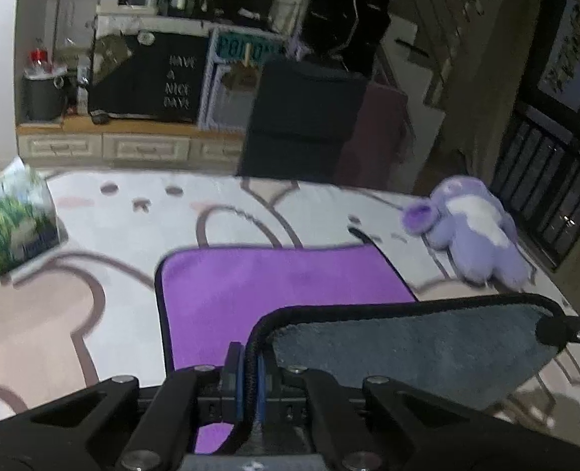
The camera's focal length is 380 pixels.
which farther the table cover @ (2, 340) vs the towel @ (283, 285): towel
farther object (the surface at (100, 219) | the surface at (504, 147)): surface at (504, 147)
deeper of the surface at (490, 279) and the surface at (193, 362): surface at (490, 279)
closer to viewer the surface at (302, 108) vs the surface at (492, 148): surface at (302, 108)
